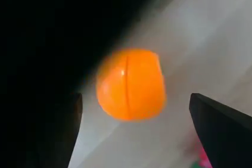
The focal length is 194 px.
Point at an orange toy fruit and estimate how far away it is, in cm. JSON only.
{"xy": [130, 85], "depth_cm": 12.2}
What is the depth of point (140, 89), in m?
0.123
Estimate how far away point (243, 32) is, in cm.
17.0
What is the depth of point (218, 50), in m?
0.171
